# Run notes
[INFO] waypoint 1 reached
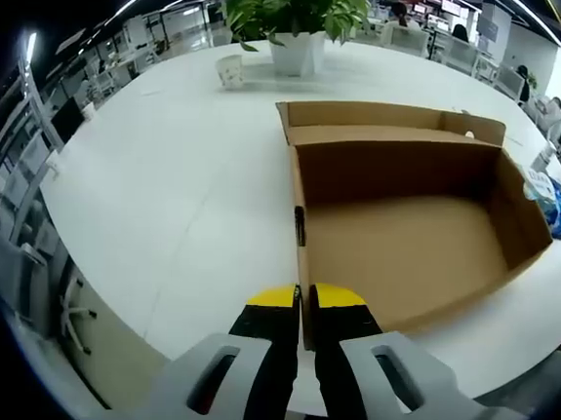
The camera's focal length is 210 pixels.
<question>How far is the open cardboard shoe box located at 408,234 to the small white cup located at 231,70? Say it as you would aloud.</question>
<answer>forty-nine centimetres</answer>
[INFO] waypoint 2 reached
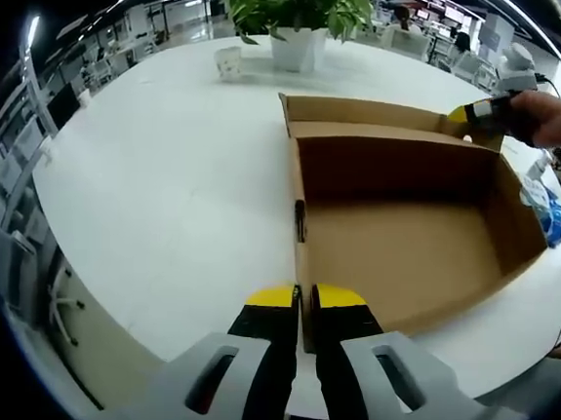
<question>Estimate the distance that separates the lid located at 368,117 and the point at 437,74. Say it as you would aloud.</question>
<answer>seventy-one centimetres</answer>
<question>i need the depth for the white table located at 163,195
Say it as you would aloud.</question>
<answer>twenty-four centimetres</answer>
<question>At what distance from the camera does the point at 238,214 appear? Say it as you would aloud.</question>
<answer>twenty-two centimetres</answer>
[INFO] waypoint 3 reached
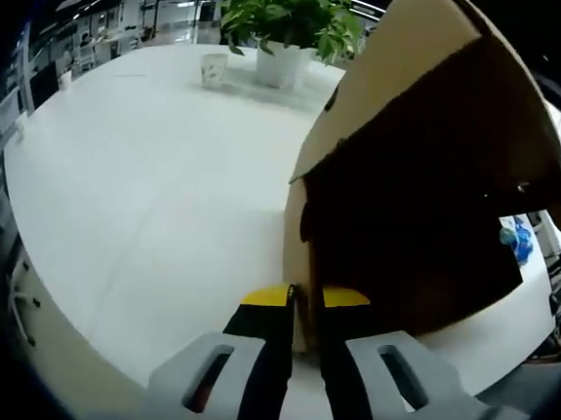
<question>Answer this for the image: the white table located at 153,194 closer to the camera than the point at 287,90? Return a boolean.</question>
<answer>true</answer>
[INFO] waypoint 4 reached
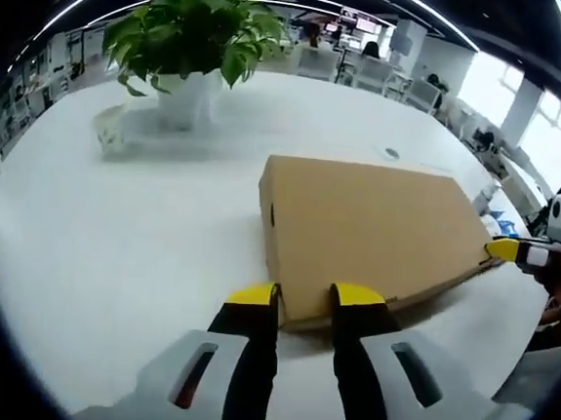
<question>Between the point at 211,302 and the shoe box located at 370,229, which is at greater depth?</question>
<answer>the point at 211,302</answer>
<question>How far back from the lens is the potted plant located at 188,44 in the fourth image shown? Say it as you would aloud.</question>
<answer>twenty-two centimetres</answer>
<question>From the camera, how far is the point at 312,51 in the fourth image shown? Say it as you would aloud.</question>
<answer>one hundred sixty-four centimetres</answer>
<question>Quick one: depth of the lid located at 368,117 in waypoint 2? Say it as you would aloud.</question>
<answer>twenty-eight centimetres</answer>
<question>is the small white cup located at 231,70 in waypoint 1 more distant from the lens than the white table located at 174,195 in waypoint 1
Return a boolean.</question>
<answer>true</answer>
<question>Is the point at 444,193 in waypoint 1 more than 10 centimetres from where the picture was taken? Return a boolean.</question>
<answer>true</answer>
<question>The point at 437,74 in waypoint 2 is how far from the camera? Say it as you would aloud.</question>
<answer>fifty-four centimetres</answer>
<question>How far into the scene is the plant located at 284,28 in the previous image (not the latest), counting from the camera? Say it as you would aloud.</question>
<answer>thirty-two centimetres</answer>
